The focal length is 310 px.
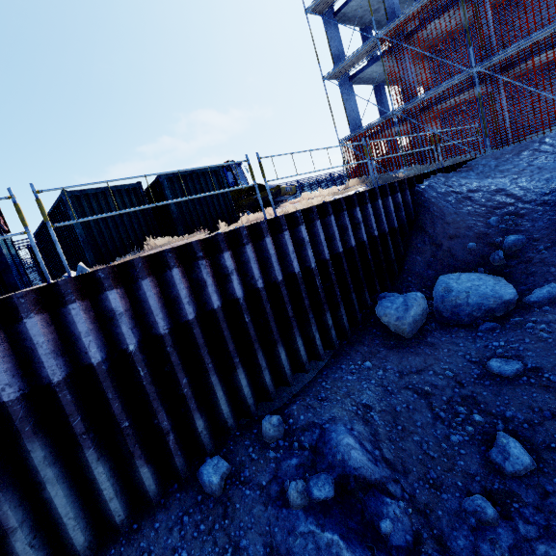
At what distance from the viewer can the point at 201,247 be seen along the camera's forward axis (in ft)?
17.6

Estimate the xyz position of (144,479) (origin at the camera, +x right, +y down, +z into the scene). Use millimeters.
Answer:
(-2019, 3031, 4523)

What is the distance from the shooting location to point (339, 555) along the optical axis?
3781mm

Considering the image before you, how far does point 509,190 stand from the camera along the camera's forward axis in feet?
30.3

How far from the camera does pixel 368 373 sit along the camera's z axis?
624cm

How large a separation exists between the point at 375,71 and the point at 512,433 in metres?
23.2

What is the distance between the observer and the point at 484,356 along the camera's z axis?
5.75 metres

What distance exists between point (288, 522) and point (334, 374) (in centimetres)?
283

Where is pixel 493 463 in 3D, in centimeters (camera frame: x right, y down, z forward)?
(301, 260, 440)

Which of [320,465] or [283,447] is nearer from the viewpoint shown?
[320,465]

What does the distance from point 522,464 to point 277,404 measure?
12.2ft

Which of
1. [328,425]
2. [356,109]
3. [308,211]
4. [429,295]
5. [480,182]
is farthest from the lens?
[356,109]

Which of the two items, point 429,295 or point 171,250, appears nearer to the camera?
point 171,250

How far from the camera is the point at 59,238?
414 inches

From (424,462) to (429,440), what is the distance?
0.35 metres

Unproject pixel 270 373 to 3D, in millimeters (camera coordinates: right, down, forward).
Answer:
(-163, 1902, 6109)

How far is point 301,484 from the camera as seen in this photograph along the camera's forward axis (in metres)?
4.37

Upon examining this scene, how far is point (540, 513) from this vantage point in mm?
3835

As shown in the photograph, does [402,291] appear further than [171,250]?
Yes

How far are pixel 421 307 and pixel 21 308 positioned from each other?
23.1 feet

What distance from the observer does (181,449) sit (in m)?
4.93

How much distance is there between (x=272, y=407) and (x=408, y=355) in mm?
2965

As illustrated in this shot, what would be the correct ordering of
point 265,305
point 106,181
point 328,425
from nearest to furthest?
point 106,181 → point 328,425 → point 265,305
